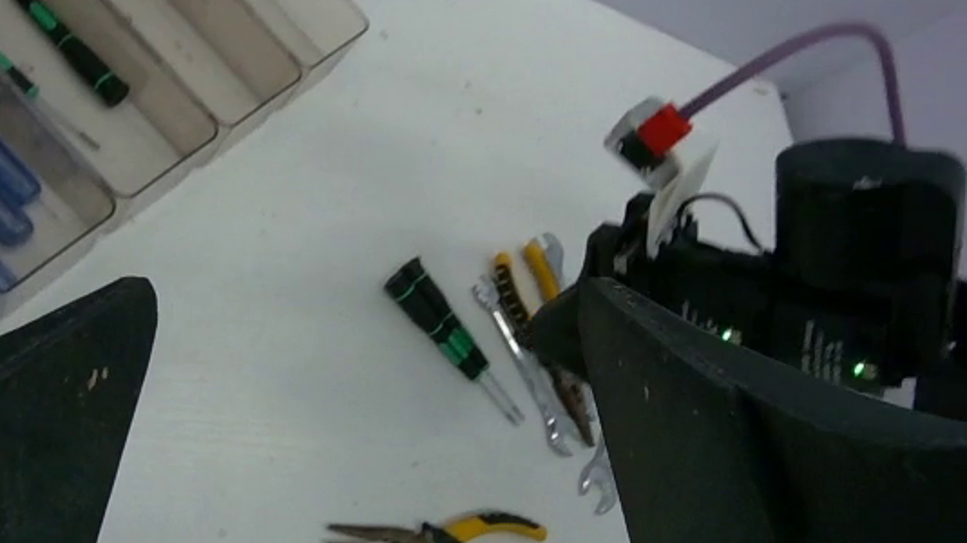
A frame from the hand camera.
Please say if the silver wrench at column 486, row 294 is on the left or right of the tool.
Right.
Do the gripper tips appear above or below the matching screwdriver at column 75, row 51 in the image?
Below.
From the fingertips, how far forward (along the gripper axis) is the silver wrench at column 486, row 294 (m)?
0.22 m.
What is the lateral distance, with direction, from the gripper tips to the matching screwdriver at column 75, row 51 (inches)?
8 in to the left.
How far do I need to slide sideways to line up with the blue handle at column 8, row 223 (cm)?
20 cm to the left.
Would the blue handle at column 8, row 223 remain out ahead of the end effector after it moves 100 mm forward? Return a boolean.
True
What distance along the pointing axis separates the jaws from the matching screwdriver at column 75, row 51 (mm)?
274 mm.
